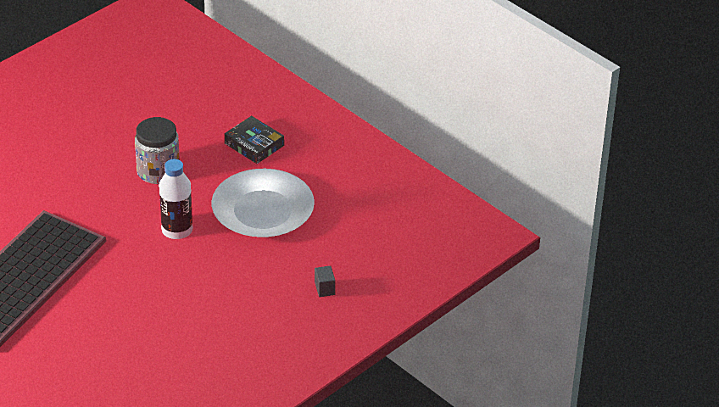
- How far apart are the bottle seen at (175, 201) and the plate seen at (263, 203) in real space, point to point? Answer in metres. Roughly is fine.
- 0.2 m.
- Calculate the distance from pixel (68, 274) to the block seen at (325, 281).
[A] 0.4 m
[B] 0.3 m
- A
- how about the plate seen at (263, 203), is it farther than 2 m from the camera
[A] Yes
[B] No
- A
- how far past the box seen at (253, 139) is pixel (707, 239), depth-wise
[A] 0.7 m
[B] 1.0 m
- B
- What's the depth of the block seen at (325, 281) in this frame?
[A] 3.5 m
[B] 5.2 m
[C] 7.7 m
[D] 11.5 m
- A
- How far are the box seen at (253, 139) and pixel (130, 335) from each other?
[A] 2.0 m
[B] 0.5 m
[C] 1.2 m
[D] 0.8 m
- B
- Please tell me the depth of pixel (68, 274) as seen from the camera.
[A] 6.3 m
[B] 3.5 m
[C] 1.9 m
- B
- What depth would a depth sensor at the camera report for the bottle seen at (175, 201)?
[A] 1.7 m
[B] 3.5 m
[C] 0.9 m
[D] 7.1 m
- B
